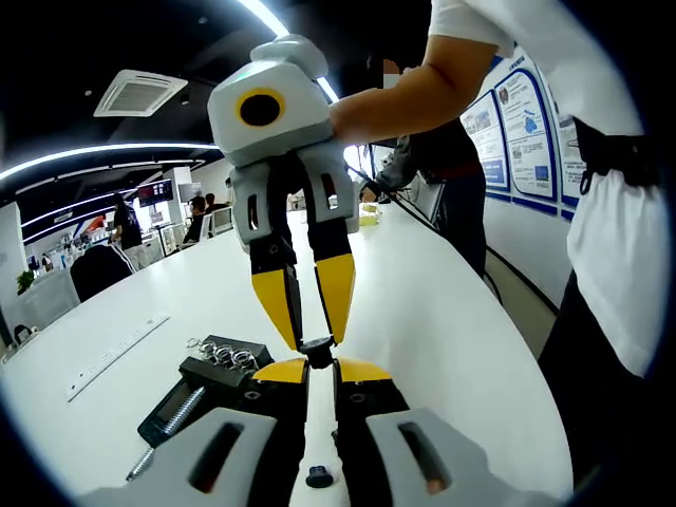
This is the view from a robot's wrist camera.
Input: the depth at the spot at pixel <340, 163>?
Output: 5.4 in
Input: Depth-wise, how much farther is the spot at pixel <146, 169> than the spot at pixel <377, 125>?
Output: 169.9 in
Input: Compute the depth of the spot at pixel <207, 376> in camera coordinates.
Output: 6.1 in
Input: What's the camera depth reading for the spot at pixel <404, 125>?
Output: 8.7 in
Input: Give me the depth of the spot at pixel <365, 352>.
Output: 9.0 in
